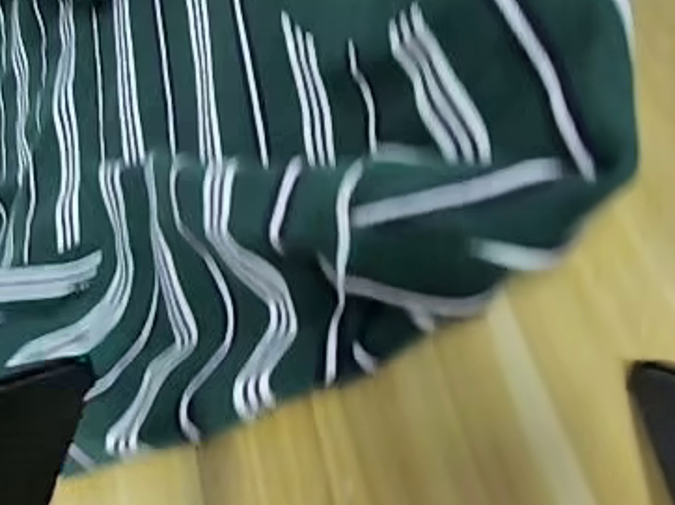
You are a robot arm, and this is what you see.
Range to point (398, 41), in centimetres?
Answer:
Around 12.7 centimetres.
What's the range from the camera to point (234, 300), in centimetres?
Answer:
Around 14.0 centimetres.
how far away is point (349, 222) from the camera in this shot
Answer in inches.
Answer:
Roughly 4.4 inches from the viewpoint.
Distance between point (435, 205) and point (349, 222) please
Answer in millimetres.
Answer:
Looks like 17 millimetres.
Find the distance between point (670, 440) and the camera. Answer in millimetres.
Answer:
It's 77 millimetres away.
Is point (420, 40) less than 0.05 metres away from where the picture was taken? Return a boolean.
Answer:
false
